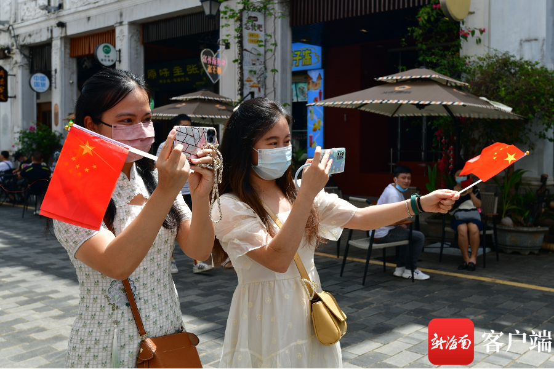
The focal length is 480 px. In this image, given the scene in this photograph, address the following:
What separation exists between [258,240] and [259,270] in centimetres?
19

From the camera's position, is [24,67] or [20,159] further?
[24,67]

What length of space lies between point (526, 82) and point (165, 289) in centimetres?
733

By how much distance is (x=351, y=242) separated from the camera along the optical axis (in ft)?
20.9

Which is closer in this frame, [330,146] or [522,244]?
[522,244]

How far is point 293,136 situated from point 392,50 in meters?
3.71

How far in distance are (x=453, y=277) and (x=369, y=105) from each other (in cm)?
345

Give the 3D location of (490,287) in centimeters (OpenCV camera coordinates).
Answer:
(259, 125, 580)

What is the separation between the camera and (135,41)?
1450cm

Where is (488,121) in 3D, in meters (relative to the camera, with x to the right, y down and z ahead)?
(3.62, -1.08, 8.21)

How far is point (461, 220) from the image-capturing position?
7031mm

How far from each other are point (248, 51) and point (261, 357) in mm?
9459

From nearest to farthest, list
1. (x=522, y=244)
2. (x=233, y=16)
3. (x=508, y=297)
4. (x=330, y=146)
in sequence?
(x=508, y=297) < (x=522, y=244) < (x=233, y=16) < (x=330, y=146)

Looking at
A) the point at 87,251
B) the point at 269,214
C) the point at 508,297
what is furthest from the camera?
the point at 508,297

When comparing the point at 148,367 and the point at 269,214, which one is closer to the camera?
the point at 148,367

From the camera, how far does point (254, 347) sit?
2.18 m

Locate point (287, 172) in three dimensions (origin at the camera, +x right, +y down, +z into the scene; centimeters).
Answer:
(6, -6, 253)

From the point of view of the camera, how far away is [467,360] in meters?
2.55

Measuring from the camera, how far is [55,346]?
159 inches

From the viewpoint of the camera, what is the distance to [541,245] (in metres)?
7.88

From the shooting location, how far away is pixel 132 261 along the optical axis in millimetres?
1550

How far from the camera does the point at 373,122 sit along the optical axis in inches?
530

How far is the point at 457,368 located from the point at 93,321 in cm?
302
